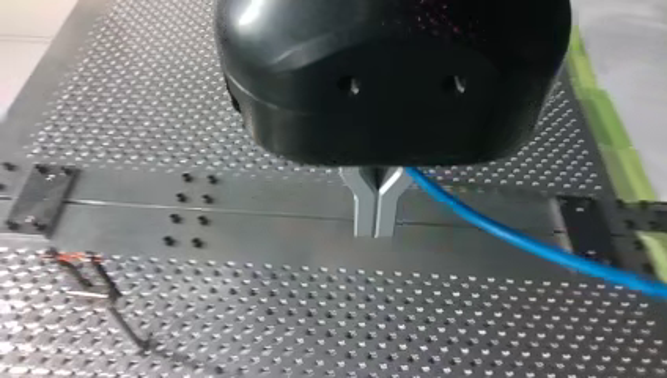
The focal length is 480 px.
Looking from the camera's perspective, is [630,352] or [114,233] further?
[114,233]

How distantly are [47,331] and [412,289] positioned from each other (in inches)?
14.15

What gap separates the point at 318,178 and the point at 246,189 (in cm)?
8.8

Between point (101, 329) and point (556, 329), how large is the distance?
44.7 centimetres

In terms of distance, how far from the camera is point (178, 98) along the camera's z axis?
662 mm

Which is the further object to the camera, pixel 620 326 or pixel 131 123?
pixel 131 123

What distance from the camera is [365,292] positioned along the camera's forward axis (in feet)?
1.63

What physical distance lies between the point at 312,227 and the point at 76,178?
28.7 cm

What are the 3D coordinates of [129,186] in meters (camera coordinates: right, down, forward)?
(-0.246, -0.020, 0.565)

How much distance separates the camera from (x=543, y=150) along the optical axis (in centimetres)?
63.7

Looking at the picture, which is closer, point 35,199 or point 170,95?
point 35,199

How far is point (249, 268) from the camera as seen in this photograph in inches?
20.00

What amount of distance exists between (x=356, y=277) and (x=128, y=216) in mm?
265

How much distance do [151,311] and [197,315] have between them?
0.147 ft

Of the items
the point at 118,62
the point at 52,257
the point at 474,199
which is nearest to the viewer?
the point at 52,257

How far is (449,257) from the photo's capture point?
20.83 inches

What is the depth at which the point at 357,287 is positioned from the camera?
502 millimetres

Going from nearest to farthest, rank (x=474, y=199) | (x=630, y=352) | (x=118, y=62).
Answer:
1. (x=630, y=352)
2. (x=474, y=199)
3. (x=118, y=62)

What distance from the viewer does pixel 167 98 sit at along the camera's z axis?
660mm

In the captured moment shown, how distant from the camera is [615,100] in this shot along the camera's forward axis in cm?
71.0

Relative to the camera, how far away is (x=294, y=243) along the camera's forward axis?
530 mm

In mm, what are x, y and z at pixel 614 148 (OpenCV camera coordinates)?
(370, -74, 646)

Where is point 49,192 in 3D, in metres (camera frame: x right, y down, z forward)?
(-0.330, -0.013, 0.548)
